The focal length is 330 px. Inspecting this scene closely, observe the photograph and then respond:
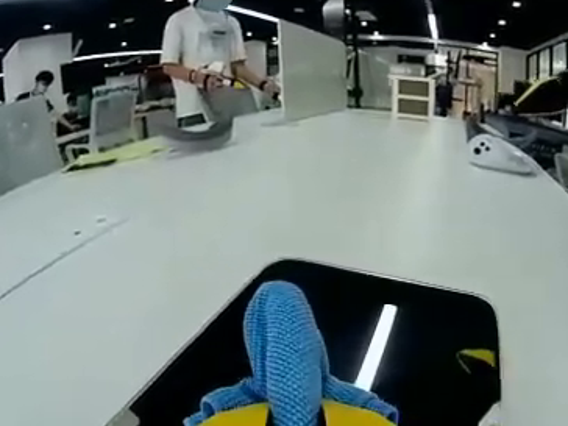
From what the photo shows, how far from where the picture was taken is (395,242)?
10.60 inches

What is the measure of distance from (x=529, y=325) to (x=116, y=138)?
281.4 cm

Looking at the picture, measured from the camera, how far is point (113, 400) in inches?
5.06

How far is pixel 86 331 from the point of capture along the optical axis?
17.6 cm

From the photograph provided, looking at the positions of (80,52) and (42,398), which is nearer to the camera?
(42,398)

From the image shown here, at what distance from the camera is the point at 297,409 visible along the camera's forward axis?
0.089 meters

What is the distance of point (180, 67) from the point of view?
1.409 metres

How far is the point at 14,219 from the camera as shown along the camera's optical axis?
42.1 cm

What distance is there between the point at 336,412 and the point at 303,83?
1222mm

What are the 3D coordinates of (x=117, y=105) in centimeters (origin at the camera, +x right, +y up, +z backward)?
(-130.5, 89.9, -229.8)

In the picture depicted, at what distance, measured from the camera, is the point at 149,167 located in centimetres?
61.2

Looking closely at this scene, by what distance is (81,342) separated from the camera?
16.7 centimetres

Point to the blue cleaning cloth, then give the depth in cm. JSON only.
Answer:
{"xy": [289, 395], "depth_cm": 9.4}

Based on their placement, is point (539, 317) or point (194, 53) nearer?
point (539, 317)

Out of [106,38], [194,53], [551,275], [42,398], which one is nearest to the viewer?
[42,398]

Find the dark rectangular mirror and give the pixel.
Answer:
(378, 345)

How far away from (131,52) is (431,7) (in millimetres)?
5435

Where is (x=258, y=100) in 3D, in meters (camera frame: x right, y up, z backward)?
(-0.142, 0.633, -1.774)

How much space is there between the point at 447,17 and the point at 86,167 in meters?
6.489
